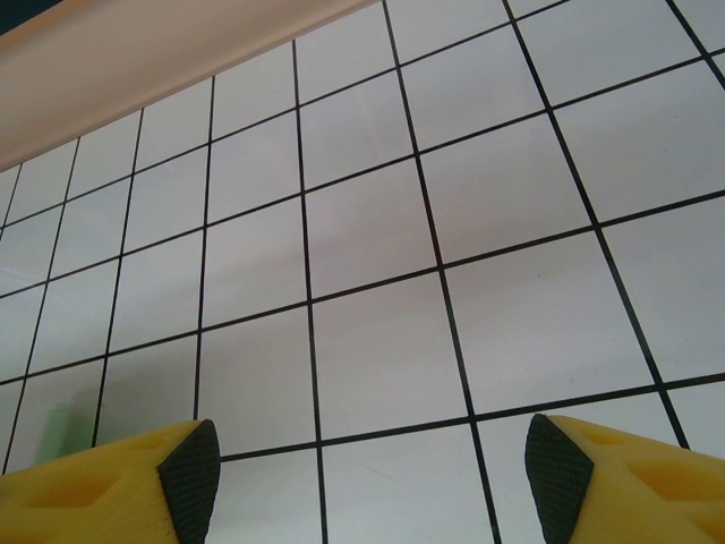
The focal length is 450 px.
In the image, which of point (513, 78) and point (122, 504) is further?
point (513, 78)

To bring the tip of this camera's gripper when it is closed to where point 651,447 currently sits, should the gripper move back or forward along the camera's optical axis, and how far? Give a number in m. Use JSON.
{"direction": "back", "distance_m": 0.020}

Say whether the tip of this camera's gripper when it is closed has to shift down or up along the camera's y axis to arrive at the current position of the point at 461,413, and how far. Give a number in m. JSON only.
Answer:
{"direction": "down", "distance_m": 0.046}

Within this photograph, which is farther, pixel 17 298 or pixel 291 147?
pixel 17 298

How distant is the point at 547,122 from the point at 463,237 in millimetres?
105

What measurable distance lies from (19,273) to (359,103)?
41.1 cm

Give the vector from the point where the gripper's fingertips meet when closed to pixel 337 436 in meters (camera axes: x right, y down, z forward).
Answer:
(-0.018, 0.068, 0.194)

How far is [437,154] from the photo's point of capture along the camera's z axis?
342mm

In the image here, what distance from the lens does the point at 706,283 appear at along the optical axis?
24.4 cm

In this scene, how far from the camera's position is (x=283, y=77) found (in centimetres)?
44.6

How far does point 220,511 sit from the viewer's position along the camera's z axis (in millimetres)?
296

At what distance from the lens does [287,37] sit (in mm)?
470

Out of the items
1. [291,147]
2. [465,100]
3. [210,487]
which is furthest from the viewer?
[291,147]

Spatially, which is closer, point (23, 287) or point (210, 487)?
point (210, 487)

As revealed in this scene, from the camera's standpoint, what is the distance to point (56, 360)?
0.41m

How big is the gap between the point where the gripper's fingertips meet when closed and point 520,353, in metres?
0.20

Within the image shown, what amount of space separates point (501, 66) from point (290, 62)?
0.21 metres

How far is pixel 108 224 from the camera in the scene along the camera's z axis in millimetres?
459

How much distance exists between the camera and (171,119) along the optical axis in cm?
48.9

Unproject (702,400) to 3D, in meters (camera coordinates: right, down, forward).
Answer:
(0.173, 0.063, 0.225)

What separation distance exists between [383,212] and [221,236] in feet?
0.49

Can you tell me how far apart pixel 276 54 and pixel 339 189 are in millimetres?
202

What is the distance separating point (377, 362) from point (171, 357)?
0.583 ft

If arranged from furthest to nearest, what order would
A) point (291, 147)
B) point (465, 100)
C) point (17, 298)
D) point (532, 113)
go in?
1. point (17, 298)
2. point (291, 147)
3. point (465, 100)
4. point (532, 113)

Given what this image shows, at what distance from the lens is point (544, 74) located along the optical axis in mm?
335

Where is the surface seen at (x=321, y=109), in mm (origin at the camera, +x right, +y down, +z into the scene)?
(-37, -153, 409)

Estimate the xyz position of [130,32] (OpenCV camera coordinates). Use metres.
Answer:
(-0.248, -0.262, 0.475)
